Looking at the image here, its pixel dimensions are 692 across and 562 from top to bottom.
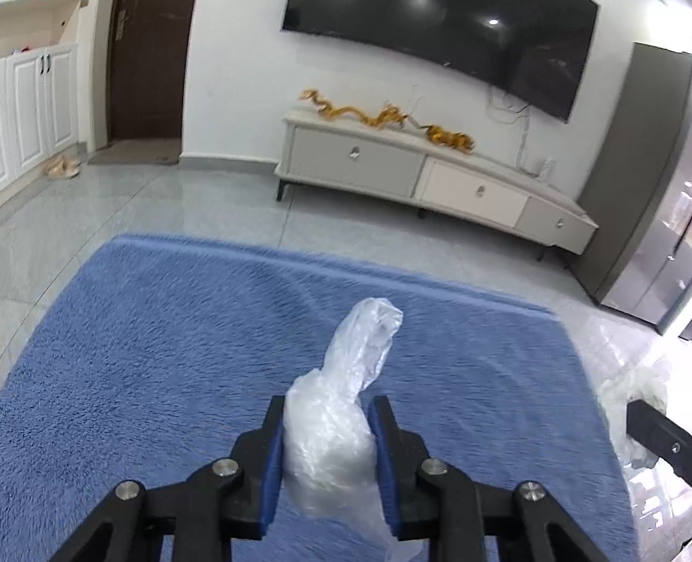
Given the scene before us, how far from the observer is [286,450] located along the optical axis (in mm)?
93

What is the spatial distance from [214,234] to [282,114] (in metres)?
0.76

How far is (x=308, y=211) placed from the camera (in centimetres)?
149.4

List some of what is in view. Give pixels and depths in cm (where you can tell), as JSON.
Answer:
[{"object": "blue rug", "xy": [147, 360], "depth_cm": 21.3}, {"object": "dark door", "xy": [147, 54]}, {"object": "wall TV", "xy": [443, 33]}, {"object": "low TV cabinet", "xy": [432, 172], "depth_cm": 144.6}, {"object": "crumpled clear plastic bag", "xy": [335, 430]}]

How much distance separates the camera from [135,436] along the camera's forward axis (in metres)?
0.17

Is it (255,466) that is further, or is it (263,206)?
(263,206)

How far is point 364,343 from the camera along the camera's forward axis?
0.12 m

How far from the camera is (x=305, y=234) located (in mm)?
1329

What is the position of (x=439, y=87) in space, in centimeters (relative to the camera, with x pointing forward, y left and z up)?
(141.3, -47.4, 98.8)

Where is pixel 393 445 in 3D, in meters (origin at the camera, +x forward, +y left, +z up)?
(0.085, -0.014, -0.047)

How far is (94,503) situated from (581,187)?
8.078 feet

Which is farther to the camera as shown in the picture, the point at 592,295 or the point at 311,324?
the point at 592,295

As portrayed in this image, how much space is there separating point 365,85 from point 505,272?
114.5 cm

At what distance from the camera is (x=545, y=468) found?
21.2 cm

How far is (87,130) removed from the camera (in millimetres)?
1702

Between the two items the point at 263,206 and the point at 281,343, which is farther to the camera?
the point at 263,206

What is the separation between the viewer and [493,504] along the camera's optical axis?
0.06m

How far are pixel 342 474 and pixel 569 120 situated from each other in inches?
85.74
